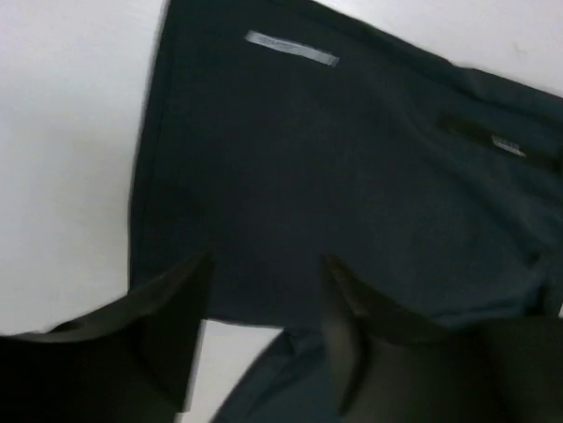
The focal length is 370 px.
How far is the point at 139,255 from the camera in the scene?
12.55 inches

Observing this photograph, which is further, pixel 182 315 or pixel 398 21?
pixel 398 21

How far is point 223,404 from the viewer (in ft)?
1.318

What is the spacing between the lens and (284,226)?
1.095 feet

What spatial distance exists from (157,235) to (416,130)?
9.61 inches

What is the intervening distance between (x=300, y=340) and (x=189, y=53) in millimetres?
288

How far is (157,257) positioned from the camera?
0.323 m

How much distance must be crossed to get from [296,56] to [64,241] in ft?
0.793

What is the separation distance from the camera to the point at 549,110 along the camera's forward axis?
348 mm

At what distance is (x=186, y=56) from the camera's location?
0.270 m

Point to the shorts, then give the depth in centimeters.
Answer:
(358,160), 32.5 centimeters

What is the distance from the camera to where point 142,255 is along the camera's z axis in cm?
31.9

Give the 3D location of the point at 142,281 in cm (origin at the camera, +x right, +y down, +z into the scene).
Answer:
(-12.4, 6.2, 32.4)

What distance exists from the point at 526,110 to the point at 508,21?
0.270 ft

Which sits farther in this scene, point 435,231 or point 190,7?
point 435,231

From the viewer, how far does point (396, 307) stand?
9.1 centimetres

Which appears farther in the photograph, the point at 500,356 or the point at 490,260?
the point at 490,260

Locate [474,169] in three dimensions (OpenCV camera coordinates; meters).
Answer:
(0.185, -0.040, 0.353)
